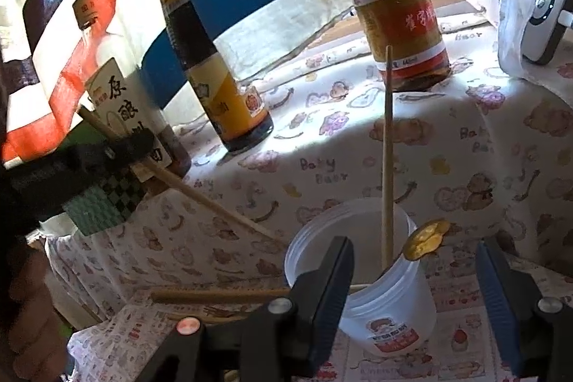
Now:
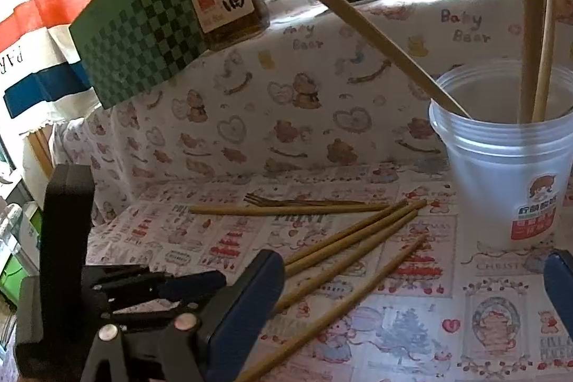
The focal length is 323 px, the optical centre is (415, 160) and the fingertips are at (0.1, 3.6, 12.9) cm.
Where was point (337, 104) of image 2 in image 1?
[250, 237]
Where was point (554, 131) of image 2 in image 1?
[373, 293]
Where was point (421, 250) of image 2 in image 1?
[323, 356]
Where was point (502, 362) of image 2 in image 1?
out of view
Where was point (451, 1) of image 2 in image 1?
[306, 149]
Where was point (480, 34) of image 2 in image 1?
[337, 174]
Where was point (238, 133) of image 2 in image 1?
[188, 258]
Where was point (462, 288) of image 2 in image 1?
out of view
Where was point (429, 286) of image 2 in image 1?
out of view
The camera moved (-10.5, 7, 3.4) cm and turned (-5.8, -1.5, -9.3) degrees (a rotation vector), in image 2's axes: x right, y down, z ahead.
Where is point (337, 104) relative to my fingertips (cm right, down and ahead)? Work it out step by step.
Match in image 1: (250, 237)
Lens distortion: too large to triangulate
Depth by eye: about 27.6 cm
Right of the camera: about -6.9 cm
Down from the camera: about -5.0 cm
From the fingertips = (right, down, depth) - fingertips = (-6.9, -5.0, 27.6) - (0.1, 3.6, 12.9) = (-7.0, -8.6, 14.7) cm
Between the fingers? no
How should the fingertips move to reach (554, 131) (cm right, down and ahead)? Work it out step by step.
Match in image 1: (373, 293)
Lens distortion: too large to triangulate
Depth by eye: about 14.7 cm
Right of the camera: about 6.8 cm
Down from the camera: about -1.4 cm
From the fingertips = (right, down, depth) - fingertips = (6.8, -1.4, 14.7) - (0.1, 3.6, 12.9) = (6.7, -5.0, 1.8) cm
Between the fingers? no
